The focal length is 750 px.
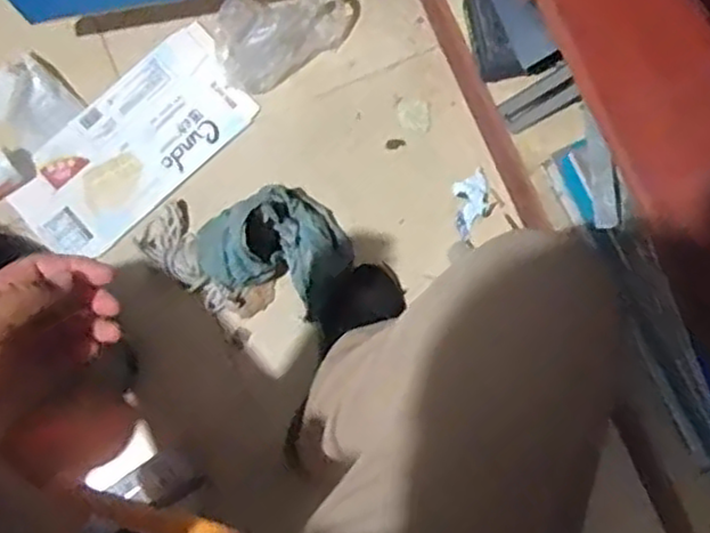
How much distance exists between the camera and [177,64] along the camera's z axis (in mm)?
1001

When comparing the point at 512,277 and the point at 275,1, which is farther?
the point at 275,1

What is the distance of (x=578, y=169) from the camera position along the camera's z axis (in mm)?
806

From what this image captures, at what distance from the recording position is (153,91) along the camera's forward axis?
3.293 feet

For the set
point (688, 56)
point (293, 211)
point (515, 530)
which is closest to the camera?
point (515, 530)

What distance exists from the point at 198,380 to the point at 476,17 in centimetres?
56.5

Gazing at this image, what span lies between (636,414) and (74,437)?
67.2 cm

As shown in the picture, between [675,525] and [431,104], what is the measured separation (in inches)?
23.25

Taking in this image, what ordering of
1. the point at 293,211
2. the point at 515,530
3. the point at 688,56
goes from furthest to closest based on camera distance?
1. the point at 293,211
2. the point at 688,56
3. the point at 515,530

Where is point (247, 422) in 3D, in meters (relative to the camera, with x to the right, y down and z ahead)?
(-0.138, 0.201, 0.973)

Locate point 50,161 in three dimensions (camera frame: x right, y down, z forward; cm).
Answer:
(-40.1, -13.9, 99.4)

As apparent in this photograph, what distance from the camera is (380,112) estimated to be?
100.1cm

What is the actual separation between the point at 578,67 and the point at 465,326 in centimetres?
32.5

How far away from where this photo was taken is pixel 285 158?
996 millimetres

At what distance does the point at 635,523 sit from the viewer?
0.918 m

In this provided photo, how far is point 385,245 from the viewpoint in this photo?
0.950 m

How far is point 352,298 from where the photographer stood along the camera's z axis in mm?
949

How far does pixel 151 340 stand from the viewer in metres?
0.952

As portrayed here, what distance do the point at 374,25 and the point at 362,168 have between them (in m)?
0.199

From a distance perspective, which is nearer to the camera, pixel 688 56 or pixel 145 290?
pixel 688 56

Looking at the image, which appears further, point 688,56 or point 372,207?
point 372,207

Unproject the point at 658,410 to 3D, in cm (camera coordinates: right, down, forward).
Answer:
(34.0, 16.1, 83.9)

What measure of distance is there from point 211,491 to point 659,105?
0.637 metres
